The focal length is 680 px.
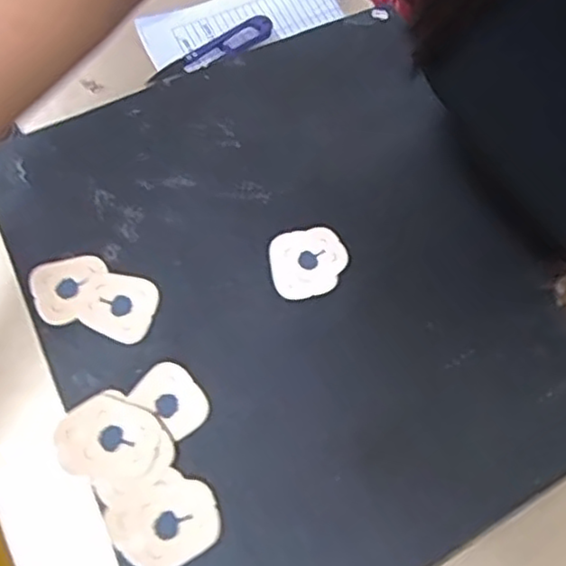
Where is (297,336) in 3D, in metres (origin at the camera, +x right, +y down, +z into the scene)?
(0.007, 0.026, 0.366)

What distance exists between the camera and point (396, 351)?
1.221 ft

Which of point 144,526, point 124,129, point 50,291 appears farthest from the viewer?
point 124,129

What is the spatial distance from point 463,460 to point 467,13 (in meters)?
0.216

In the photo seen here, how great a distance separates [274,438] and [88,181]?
0.175m

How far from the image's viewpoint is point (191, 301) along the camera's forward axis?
36.7cm

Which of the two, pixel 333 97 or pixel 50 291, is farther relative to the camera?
pixel 333 97

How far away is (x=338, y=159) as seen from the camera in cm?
41.3

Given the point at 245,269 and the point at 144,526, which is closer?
the point at 144,526

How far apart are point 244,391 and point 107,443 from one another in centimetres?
6.8

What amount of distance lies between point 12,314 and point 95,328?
60 millimetres

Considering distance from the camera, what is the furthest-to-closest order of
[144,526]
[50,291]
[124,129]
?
[124,129] → [50,291] → [144,526]

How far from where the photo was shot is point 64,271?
36.5 centimetres

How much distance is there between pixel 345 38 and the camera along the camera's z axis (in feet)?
1.486

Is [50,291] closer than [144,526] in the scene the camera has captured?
No

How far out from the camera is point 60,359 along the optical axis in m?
0.352

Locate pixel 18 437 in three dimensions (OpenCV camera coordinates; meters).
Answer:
(-0.140, 0.078, 0.379)

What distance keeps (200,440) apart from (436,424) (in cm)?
11.7

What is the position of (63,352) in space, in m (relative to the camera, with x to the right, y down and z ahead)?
(-0.110, 0.033, 0.353)

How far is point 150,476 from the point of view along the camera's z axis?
33.2 cm

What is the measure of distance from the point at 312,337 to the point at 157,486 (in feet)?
0.336

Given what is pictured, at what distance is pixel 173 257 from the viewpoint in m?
0.378

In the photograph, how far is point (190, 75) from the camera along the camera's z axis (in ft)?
1.427
